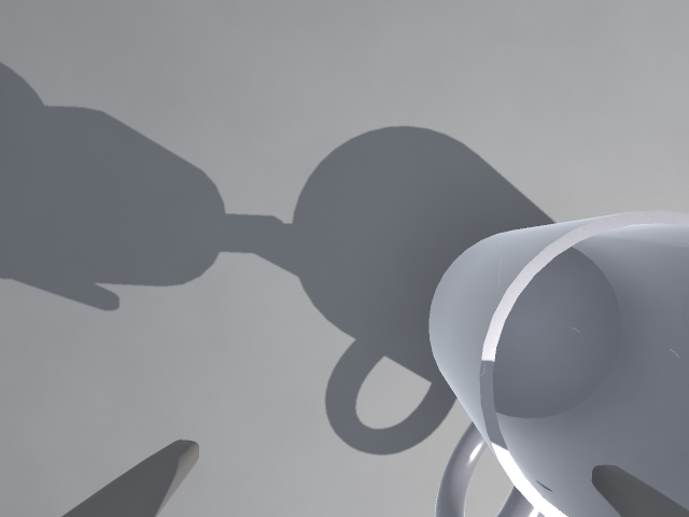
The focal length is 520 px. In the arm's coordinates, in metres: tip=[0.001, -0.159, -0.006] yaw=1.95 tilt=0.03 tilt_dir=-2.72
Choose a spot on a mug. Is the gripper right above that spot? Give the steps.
Mug: pixel (568, 360)
Spot straight below the gripper: (381, 380)
Error right in the image ≈ 0.074 m
Error up in the image ≈ 0.013 m
Image right, in the arm's axes = (cos(yaw), sin(yaw)) = (cos(1.95), sin(1.95)) = (-0.370, 0.929)
Image up, in the arm's axes = (-sin(yaw), cos(yaw)) = (-0.929, -0.370)
Move = error right × image right + error up × image up = 0.074 × (-0.370, 0.929) + 0.013 × (-0.929, -0.370) = (-0.039, 0.064) m
New position = tip + move = (0.001, -0.159) + (-0.039, 0.064) = (-0.038, -0.095) m
Distance to move = √((-0.039)² + 0.064²) = 0.075 m
Lined up (within 0.02 m)? 0.075 ≥ 0.02, so no
